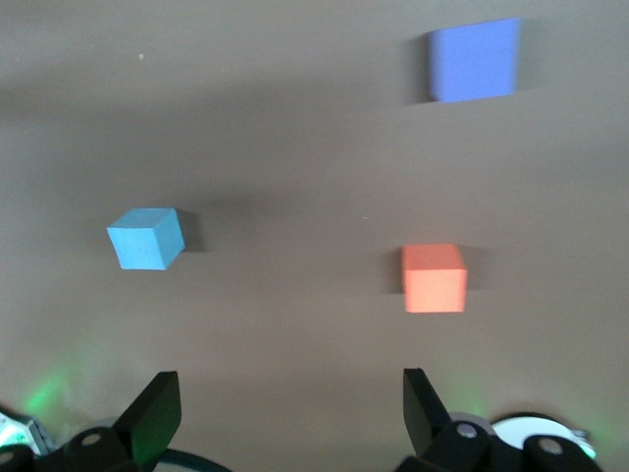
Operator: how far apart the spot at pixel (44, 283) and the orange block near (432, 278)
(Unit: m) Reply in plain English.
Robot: I'd say 0.592 meters.
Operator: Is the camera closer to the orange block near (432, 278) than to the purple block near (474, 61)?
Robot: no
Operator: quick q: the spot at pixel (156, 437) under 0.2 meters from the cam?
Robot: yes
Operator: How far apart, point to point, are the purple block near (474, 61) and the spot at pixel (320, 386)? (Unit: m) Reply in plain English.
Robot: About 0.520 meters, straight-line.
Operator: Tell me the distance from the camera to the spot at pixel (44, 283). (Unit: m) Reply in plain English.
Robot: Approximately 0.602 meters.
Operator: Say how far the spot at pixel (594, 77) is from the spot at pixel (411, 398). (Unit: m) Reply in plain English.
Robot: 0.395 meters
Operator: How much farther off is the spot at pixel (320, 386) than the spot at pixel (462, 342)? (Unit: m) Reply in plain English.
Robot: That's about 0.084 meters.
